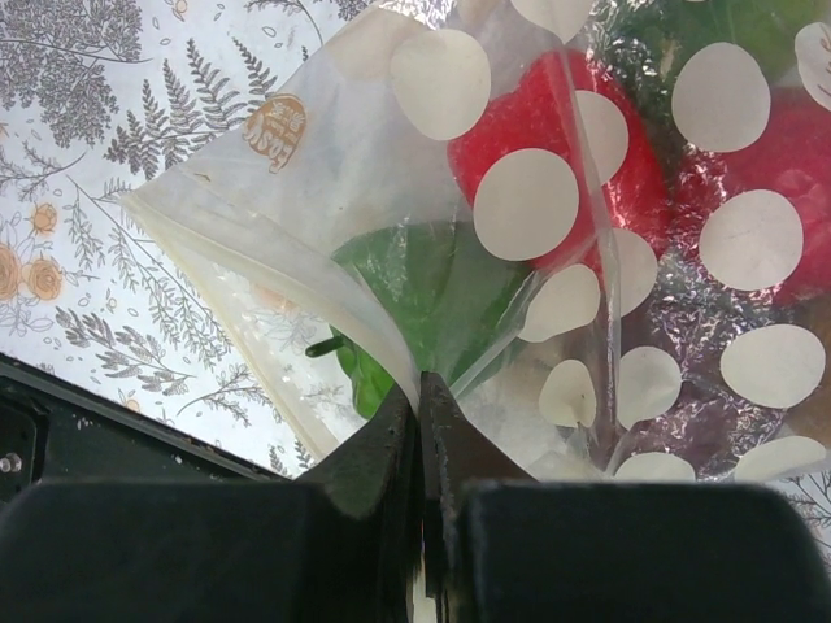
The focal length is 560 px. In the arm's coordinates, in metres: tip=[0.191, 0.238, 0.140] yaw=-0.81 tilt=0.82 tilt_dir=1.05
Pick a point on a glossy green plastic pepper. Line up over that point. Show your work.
Glossy green plastic pepper: at (447, 288)
Where the gripper would land: (507, 329)
Error right in the picture ~ 0.003 m
Error up in the picture ~ 0.025 m
Picture right, in the arm's axes = (cos(yaw), sin(yaw)) = (cos(-0.81), sin(-0.81)) = (0.689, -0.724)
Picture up, in the arm's axes = (-sin(yaw), cos(yaw)) = (0.724, 0.689)
Move = error right * picture right + error up * picture up = 0.003 * (0.689, -0.724) + 0.025 * (0.724, 0.689) = (0.020, 0.015) m
New position = tip + move = (0.191, 0.238) + (0.020, 0.015) = (0.211, 0.253) m
Distance to move = sqrt(0.020**2 + 0.015**2) = 0.025 m
Lined up before the move (within 0.02 m)? 0.025 >= 0.02, so no
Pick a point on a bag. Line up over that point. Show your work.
Bag: at (561, 201)
Where the gripper would land: (507, 329)
Error right in the picture ~ 0.034 m
Error up in the picture ~ 0.049 m
Picture right, in the arm's axes = (cos(yaw), sin(yaw)) = (cos(-0.81), sin(-0.81)) = (0.689, -0.724)
Picture up, in the arm's axes = (-sin(yaw), cos(yaw)) = (0.724, 0.689)
Move = error right * picture right + error up * picture up = 0.034 * (0.689, -0.724) + 0.049 * (0.724, 0.689) = (0.059, 0.009) m
New position = tip + move = (0.191, 0.238) + (0.059, 0.009) = (0.250, 0.247) m
Distance to move = sqrt(0.059**2 + 0.009**2) = 0.060 m
Lined up before the move (within 0.02 m)? 0.060 >= 0.02, so no
